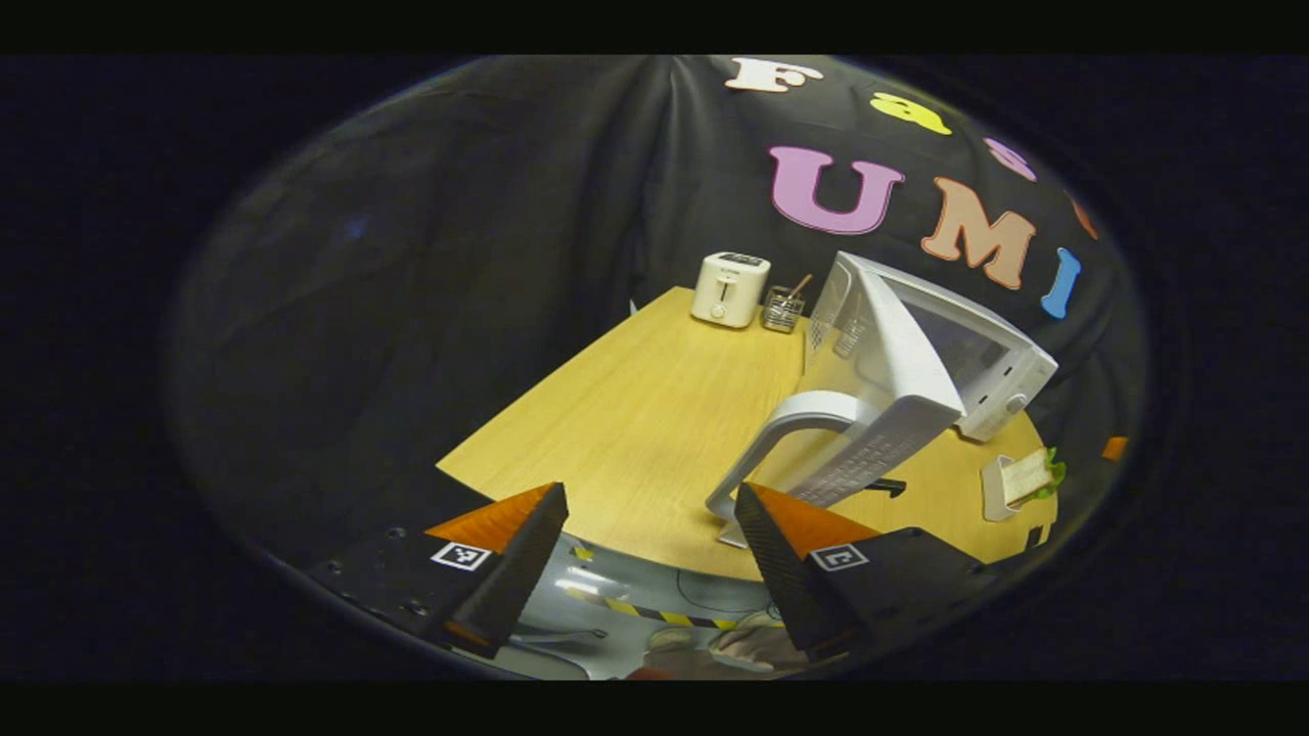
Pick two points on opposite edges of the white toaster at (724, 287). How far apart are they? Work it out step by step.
True size ≈ 13.6 cm
Opposite edges: (696, 280), (759, 297)
Size in the image = √((759 - 696)² + (297 - 280)²) = 65 px
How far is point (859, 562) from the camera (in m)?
0.062
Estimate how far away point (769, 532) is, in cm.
10.0
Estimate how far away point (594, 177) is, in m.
0.598
